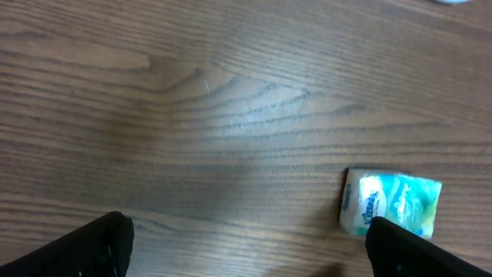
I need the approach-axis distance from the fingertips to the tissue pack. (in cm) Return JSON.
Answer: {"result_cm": 9.3}
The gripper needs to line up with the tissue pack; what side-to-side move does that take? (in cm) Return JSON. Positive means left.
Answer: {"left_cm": -12.2}
